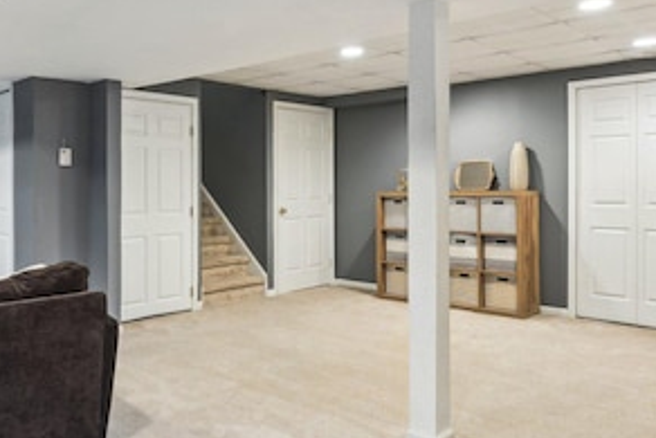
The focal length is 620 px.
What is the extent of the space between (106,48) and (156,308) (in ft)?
9.03

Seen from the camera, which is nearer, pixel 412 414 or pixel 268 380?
pixel 412 414

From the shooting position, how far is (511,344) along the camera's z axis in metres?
5.15

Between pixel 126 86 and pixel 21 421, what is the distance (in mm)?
3517

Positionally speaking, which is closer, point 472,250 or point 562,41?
point 562,41

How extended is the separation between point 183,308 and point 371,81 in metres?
3.07

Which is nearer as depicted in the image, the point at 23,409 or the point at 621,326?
the point at 23,409

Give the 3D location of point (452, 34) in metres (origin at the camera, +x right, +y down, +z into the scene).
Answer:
(0.86, -1.33, 4.60)

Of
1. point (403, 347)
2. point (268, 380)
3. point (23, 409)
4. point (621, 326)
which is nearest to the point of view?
point (23, 409)

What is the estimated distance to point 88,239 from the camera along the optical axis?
205 inches

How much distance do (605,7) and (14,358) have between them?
3900 millimetres

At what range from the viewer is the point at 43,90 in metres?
4.83

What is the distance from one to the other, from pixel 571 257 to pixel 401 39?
288 centimetres

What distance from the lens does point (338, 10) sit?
3.22m

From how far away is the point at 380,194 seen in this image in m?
7.12

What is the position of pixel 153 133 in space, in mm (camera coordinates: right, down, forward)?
(-1686, -818, 5719)

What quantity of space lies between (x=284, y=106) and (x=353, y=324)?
9.18 feet

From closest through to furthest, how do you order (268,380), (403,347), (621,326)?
(268,380)
(403,347)
(621,326)

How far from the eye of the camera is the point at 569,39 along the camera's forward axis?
4901mm

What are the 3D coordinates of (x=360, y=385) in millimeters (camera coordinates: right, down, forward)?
(174, 1045, 4019)

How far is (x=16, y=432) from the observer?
250 centimetres

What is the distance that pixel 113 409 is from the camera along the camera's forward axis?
337cm

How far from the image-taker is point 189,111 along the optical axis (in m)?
6.07
